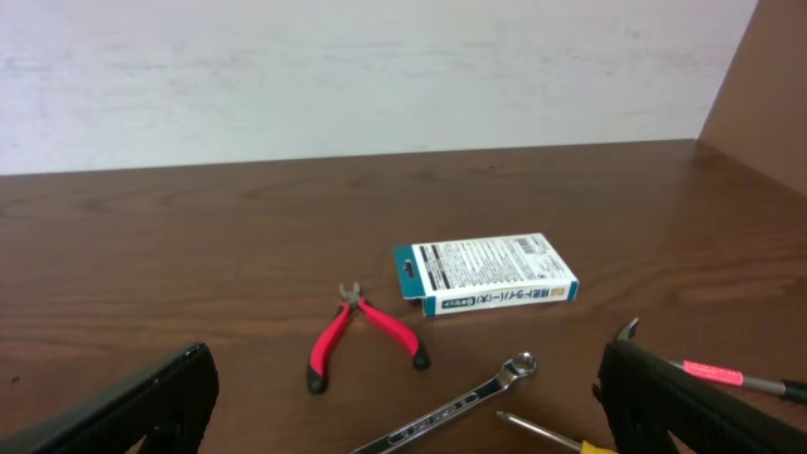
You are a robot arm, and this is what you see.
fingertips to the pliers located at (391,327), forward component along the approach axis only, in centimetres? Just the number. 18.3
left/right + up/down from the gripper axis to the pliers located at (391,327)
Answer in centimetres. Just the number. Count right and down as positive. (-0.8, 13.1)
